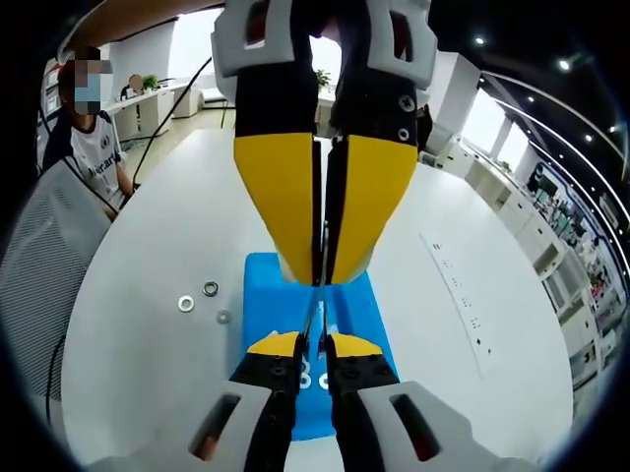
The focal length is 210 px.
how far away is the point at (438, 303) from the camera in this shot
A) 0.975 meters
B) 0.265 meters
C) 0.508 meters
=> B
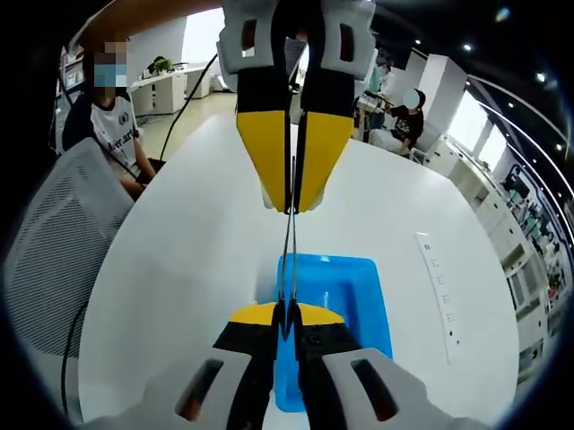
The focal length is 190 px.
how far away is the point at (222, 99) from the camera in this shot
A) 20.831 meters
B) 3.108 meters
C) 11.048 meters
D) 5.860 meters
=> B
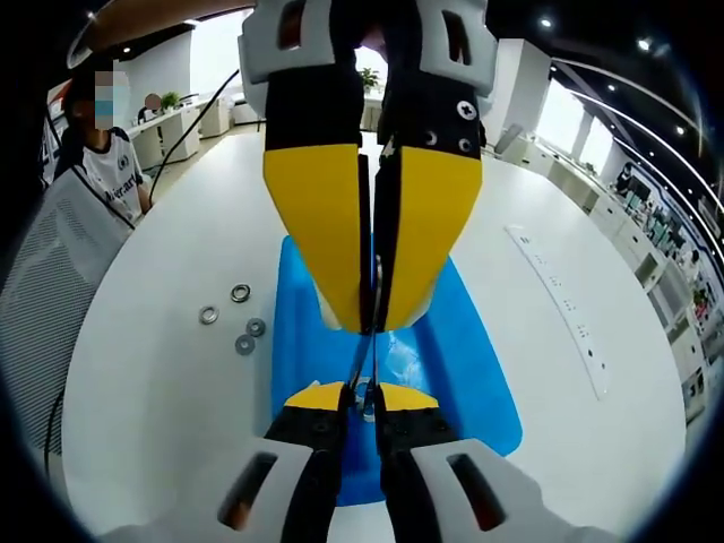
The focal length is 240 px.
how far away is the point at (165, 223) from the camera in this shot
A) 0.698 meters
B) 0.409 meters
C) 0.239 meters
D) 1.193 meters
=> C
